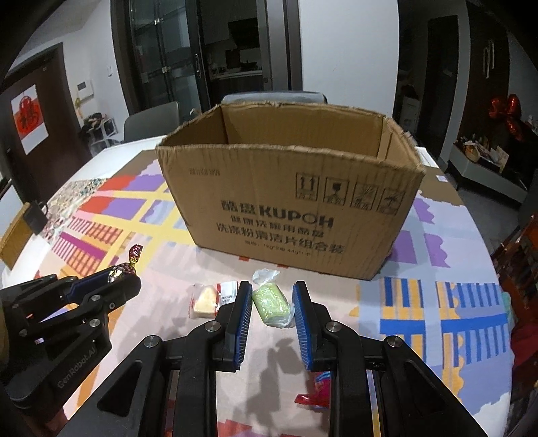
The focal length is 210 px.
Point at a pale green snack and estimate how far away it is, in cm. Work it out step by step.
Location: (271, 304)
Edges: (257, 310), (285, 297)
Apparent size = √((285 - 257)² + (310 - 297)²) = 31 px
True size ≈ 1.8 cm
Depth = focal length · true size / apparent size = 210 · 1.8 / 31 = 12.2 cm
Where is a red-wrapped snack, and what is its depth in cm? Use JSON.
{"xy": [318, 399], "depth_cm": 12.0}
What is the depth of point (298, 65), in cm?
94.8
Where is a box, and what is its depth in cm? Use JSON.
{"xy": [311, 187], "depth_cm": 14.7}
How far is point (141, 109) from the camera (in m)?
1.442
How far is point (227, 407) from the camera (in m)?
0.138
